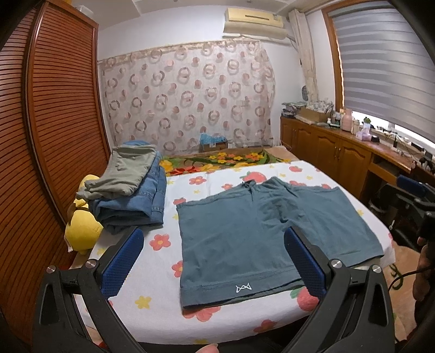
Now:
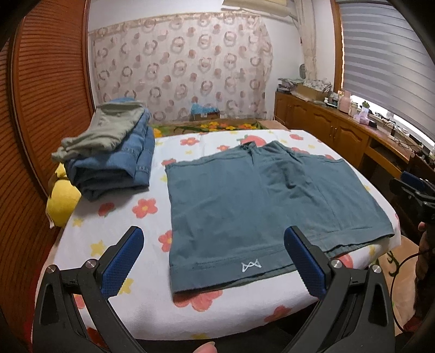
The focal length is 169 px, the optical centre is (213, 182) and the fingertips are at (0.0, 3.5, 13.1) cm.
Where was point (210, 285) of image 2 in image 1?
[211, 302]
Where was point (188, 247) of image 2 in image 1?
[195, 273]
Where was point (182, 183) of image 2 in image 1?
[190, 221]
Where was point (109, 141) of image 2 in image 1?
[128, 187]
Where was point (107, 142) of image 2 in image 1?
[126, 188]
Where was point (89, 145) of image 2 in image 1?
[111, 189]
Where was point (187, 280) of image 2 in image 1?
[193, 297]
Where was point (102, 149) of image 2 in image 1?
[123, 194]
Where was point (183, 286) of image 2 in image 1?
[189, 302]
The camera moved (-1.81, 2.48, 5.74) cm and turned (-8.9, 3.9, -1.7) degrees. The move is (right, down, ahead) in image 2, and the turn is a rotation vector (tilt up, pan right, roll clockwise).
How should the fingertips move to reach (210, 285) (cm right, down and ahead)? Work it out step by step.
Match in image 1: (211, 302)
Lens distortion: too large to triangulate
Depth by eye: about 15.1 cm
Right of the camera: about -0.2 cm
Down from the camera: about 10.6 cm
Offset = (right, down, depth) - fingertips = (-0.2, 10.6, 15.1) - (0.0, 3.5, 13.1) = (-0.2, 7.1, 2.0) cm
Between the fingers? no
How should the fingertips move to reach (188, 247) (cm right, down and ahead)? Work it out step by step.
Match in image 1: (195, 273)
Lens distortion: too large to triangulate
Depth by eye: about 18.6 cm
Right of the camera: about -2.9 cm
Down from the camera: about 7.6 cm
Offset = (right, down, depth) - fingertips = (-2.9, 7.6, 18.6) - (0.0, 3.5, 13.1) = (-2.9, 4.1, 5.5) cm
Between the fingers? no
